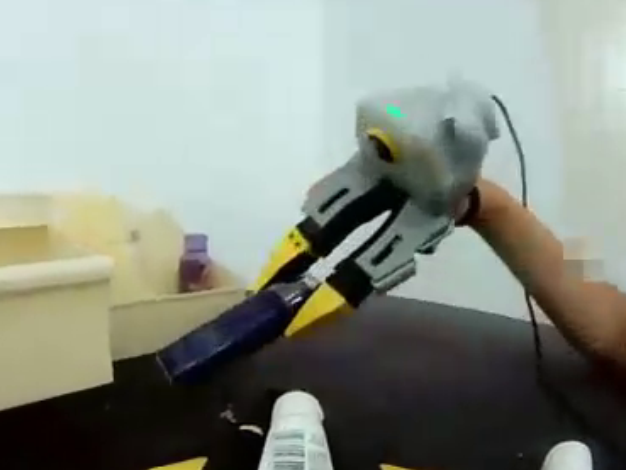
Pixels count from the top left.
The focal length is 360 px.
Of the two, point column 530, row 353 and point column 141, row 445, the farther is point column 530, row 353.
The range from the camera to point column 382, row 438 is eighteen centimetres.
The depth at point column 536, row 350 is thirty-six centimetres.
Point column 579, row 333 has a depth from the camera of twenty-seven centimetres.
The camera sees point column 138, row 63 at a depth of forty-seven centimetres.
The z-distance from the camera to point column 12, row 362 is ten centimetres.
